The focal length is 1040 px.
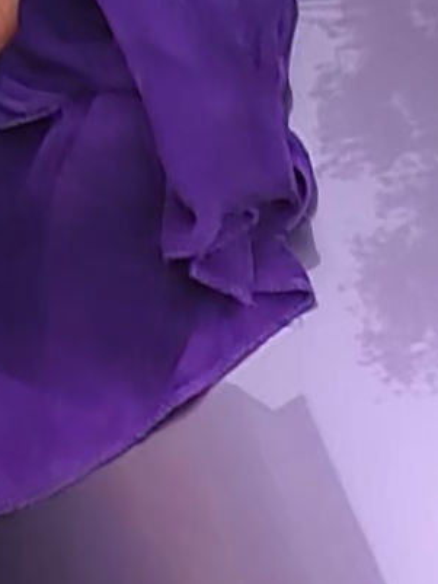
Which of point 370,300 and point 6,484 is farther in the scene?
point 370,300

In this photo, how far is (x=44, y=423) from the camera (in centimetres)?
53.5

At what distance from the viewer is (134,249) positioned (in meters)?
0.553

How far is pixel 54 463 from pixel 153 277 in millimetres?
109

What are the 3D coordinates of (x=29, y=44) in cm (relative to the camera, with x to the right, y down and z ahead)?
(-10.4, -13.5, 57.4)

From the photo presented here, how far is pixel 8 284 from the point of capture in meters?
0.574

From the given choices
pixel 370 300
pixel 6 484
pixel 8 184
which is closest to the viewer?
pixel 6 484

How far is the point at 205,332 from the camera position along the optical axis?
526 millimetres

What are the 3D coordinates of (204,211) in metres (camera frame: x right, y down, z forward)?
(-0.007, -0.039, 0.508)

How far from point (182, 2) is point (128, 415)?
0.222 m

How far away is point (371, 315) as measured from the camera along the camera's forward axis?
2.229 metres

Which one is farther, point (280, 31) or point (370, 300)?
point (370, 300)

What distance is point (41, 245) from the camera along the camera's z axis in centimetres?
57.7

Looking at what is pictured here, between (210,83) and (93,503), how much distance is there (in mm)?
563

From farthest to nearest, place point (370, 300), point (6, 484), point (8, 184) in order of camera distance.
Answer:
point (370, 300)
point (8, 184)
point (6, 484)

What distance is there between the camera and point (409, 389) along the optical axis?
2.203m

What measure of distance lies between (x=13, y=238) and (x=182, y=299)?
112mm

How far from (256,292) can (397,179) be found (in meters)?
1.892

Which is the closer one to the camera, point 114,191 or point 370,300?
point 114,191

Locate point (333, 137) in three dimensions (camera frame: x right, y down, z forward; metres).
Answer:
(0.249, -0.334, 2.294)

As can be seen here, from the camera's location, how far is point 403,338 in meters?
2.258

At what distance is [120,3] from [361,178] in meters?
1.792

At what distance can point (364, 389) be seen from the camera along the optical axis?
7.041 ft
